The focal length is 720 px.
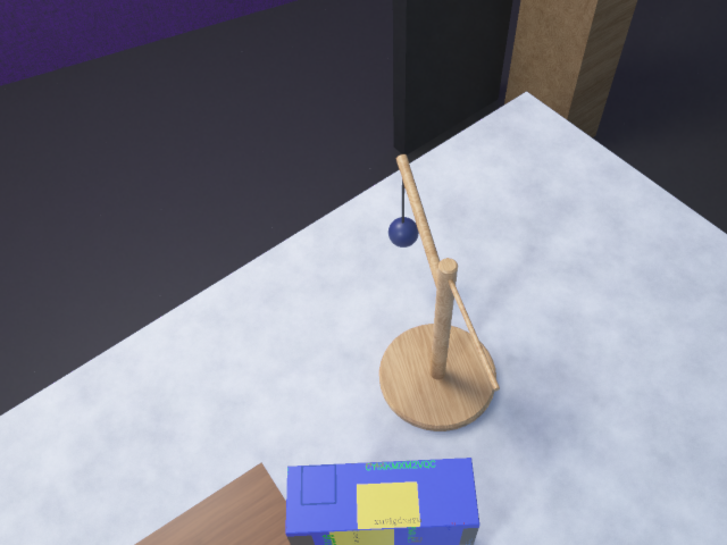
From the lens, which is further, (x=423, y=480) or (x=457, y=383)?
(x=457, y=383)

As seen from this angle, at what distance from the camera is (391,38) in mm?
2648

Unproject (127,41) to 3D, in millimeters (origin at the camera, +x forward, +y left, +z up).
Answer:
(2645, 860, 844)

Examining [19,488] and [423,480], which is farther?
[19,488]

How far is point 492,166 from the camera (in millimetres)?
1138

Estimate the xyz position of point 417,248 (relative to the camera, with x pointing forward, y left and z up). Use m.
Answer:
(1.052, -0.079, 0.035)

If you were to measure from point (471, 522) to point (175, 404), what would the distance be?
456 millimetres

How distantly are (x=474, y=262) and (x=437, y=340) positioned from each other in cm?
23.0

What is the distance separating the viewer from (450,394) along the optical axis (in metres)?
0.903

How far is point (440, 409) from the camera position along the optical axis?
2.926ft

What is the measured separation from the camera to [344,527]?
0.616 meters

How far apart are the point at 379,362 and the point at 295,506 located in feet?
1.117

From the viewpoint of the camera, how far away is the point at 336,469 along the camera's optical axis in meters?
0.646

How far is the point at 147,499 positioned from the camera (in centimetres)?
85.6

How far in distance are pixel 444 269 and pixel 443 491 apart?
215 mm

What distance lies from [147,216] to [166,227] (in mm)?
81

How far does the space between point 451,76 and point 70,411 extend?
1.604 metres

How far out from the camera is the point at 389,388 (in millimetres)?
910

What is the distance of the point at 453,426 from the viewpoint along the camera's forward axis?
2.889ft

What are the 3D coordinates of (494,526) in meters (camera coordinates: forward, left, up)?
(0.823, -0.149, -0.288)
